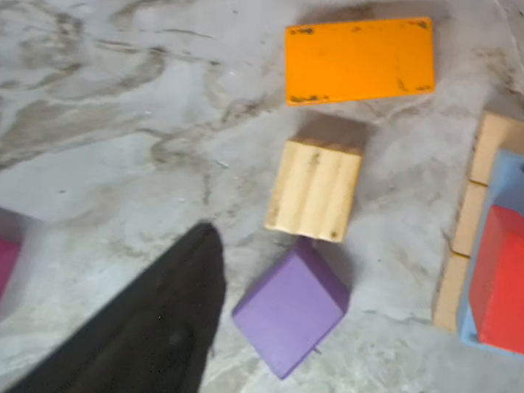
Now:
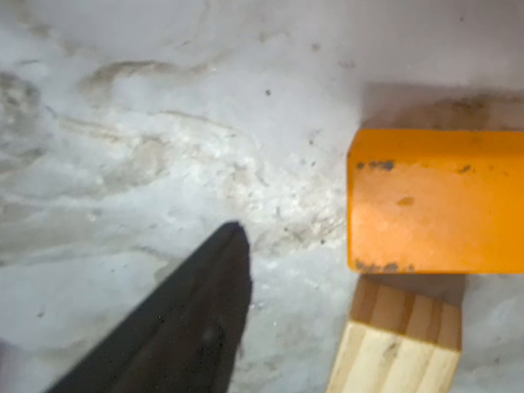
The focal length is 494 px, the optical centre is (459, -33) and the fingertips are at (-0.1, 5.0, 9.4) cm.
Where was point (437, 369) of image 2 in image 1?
[345, 170]
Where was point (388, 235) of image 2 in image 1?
[311, 77]
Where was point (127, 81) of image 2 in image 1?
[143, 12]
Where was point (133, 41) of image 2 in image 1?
out of view
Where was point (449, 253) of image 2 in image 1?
[349, 85]
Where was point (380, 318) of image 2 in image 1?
[308, 141]
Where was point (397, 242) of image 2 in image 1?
[317, 81]
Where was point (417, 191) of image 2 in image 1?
[328, 46]
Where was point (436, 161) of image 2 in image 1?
[339, 26]
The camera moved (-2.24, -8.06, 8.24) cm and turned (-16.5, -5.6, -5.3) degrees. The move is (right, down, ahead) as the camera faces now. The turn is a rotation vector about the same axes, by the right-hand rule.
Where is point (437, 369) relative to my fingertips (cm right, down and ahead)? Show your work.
Same point in image 1: (345, 170)
Lens distortion: small
With the camera's turn undone = (345, 170) rotated by (16.5, 5.6, 5.3) degrees = (391, 7)
Parallax in y = 7 − 369 = -362 px
Pixels from centre = 7 − (-33) = 40 px
Depth = (focal length × move down − pixels from centre × move ahead) ÷ parallax = (494 × (-8.06) − 40 × 8.24) ÷ (-362) = (-3981.64 − 329.6) ÷ (-362) = -4311.24 ÷ (-362) = 11.9 cm
Right of the camera ≈ -0.5 cm
Down from the camera ≈ 9.1 cm
From the fingertips = (right, down, depth) − fingertips = (-0.5, 9.1, 11.9) − (-0.1, 5.0, 9.4) = (-0.4, 4.1, 2.5) cm
Would the fingertips close on that exact spot? no
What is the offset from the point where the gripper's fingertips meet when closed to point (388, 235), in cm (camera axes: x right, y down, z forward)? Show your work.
Same point in image 1: (311, 77)
Lens distortion: small
With the camera's turn undone = (311, 77) rotated by (16.5, 5.6, 5.3) degrees = (362, -79)
Parallax in y = -79 − 235 = -314 px
Pixels from centre = -79 − (-33) = -46 px
Depth = (focal length × move down − pixels from centre × move ahead) ÷ parallax = (494 × (-8.06) − (-46) × 8.24) ÷ (-314) = (-3981.64 − (-379.04)) ÷ (-314) = -3602.6 ÷ (-314) = 11.5 cm
Right of the camera ≈ -1.7 cm
Down from the camera ≈ 5.9 cm
From the fingertips = (right, down, depth) − fingertips = (-1.7, 5.9, 11.5) − (-0.1, 5.0, 9.4) = (-1.6, 0.9, 2.1) cm
Would the fingertips close on that exact spot? maybe
